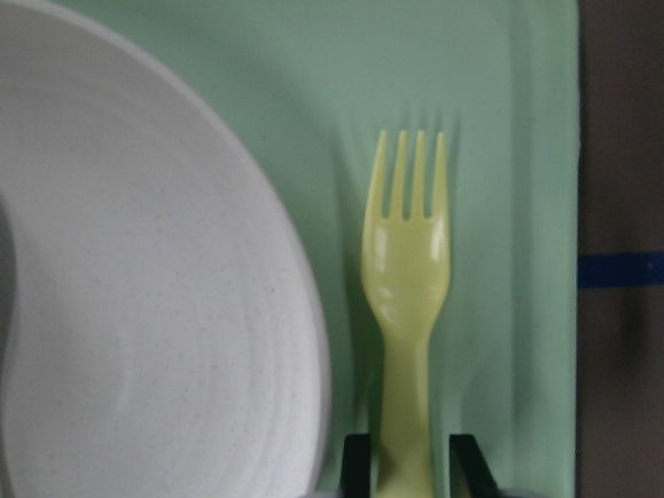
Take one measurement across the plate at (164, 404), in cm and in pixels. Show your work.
True span ≈ 9.1 cm
Opposite edges: (15, 275), (311, 275)
Apparent span = 311 − 15 = 296 px
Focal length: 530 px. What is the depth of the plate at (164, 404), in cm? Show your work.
Depth = focal length × true span ÷ apparent span = 530 × 9.1 ÷ 296 = 16.3 cm
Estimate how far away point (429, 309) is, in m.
0.159
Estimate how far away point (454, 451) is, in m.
0.142
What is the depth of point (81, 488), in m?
0.171
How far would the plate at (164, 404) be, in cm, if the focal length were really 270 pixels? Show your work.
Depth = focal length × true span ÷ apparent span = 270 × 9.1 ÷ 296 = 8.3 cm
